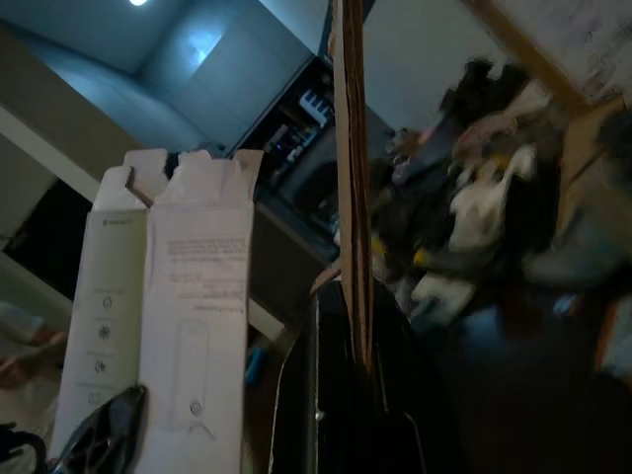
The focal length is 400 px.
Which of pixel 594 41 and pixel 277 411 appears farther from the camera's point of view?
pixel 594 41

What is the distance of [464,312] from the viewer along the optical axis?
1.321 ft

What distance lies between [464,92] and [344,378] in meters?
0.870

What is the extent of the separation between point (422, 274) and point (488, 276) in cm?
12.3

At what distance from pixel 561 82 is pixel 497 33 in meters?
0.092

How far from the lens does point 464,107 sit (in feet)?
2.716

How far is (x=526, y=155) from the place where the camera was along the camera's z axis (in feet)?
1.500

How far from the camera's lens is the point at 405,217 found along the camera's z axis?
627mm

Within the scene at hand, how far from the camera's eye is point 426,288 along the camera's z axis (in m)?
0.488

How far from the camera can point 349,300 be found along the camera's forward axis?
83 millimetres

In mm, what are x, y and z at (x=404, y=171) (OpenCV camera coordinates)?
(179, -122, 795)

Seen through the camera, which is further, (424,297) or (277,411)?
(424,297)

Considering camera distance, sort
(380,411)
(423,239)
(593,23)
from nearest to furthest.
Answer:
(380,411), (593,23), (423,239)

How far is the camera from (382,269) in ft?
2.104

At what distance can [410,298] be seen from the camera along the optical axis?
1.663ft

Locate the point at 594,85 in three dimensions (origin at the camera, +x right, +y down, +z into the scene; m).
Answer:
(0.296, -0.155, 0.419)

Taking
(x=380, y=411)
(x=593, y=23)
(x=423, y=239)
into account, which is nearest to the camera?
(x=380, y=411)

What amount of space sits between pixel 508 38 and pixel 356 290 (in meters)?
0.494

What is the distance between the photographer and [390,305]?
3.30 inches

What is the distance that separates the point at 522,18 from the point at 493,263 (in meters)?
0.269

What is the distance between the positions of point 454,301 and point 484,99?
0.537 meters

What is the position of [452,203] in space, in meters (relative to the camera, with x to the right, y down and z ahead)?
(0.180, -0.037, 0.520)
